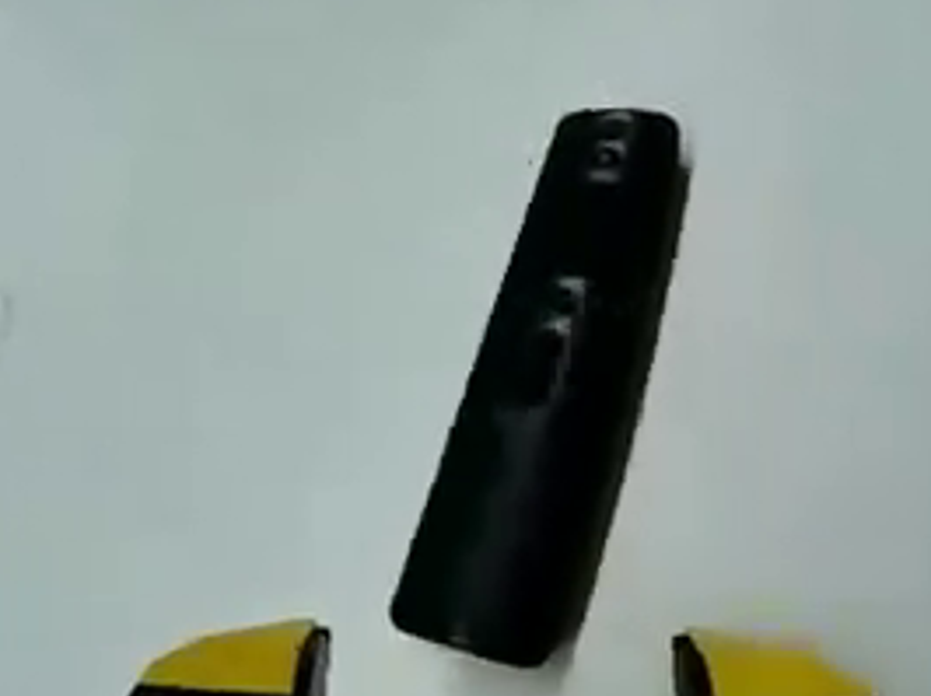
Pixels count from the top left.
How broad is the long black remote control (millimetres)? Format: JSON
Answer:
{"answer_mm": 41}
